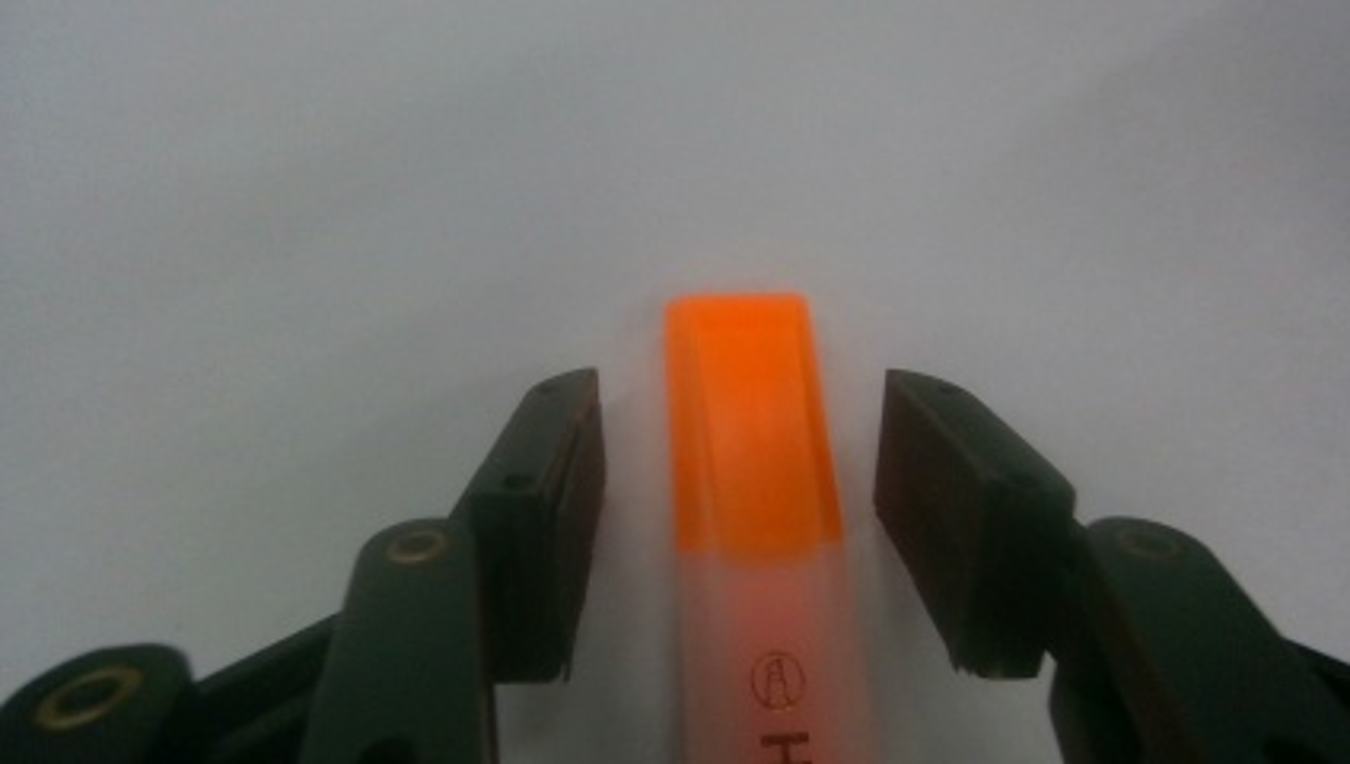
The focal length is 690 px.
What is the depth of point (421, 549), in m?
0.065
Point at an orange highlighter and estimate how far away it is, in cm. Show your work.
Position in the image: (775, 682)
Edge pixels: (675, 535), (840, 527)
Size in pixels = √((840 - 675)² + (535 - 527)²) = 165 px
Physical size ≈ 2.4 cm
Distance from the camera = focal length · physical size / size in pixels = 690 · 2.4 / 165 = 10.0 cm
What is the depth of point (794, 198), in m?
0.135
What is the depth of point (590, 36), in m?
0.146
